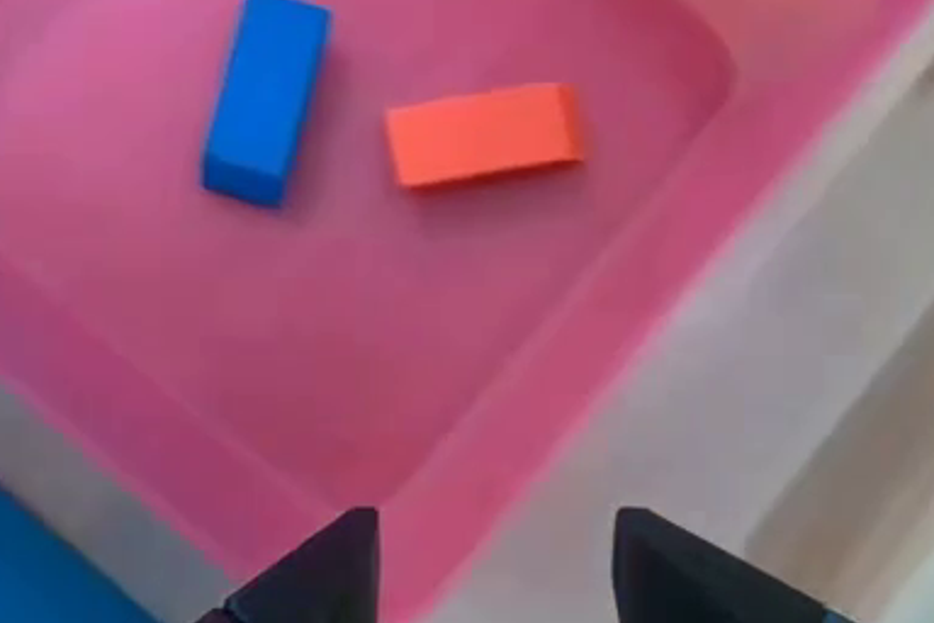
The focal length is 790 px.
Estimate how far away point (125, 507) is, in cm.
19.6
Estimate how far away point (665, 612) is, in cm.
8.8
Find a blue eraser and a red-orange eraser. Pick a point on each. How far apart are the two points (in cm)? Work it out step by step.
Blue eraser: at (263, 93), depth ≈ 18.9 cm
Red-orange eraser: at (485, 135), depth ≈ 19.4 cm
Gap across the image ≈ 5.4 cm
Depth gap = 19.4 - 18.9 = 0.5 cm
Straight-line distance = √(gap across the image² + depth gap²) = √(5.4² + 0.5²) = 5.4 cm
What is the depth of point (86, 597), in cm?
17.9
